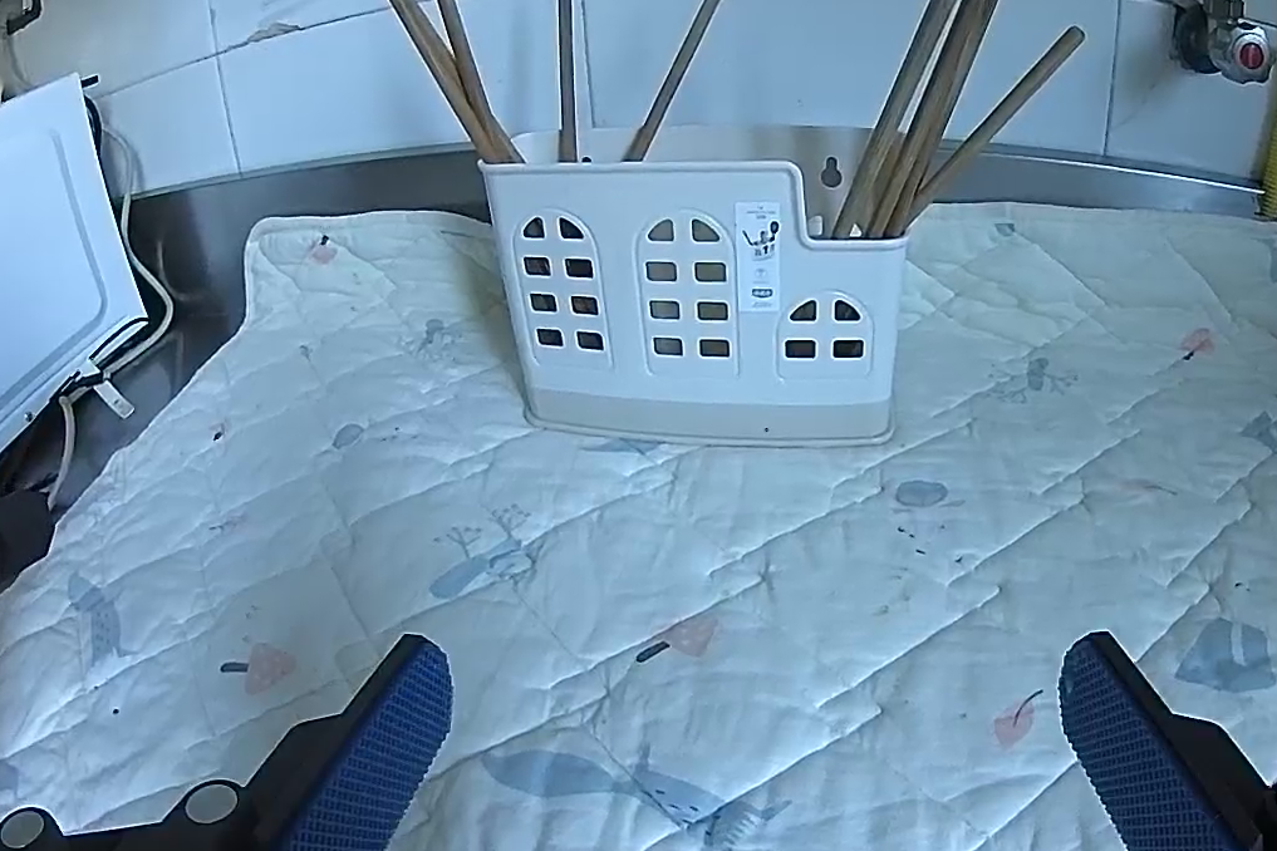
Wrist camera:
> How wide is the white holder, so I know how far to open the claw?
18.6 centimetres.
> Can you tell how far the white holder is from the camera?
34.5 centimetres.
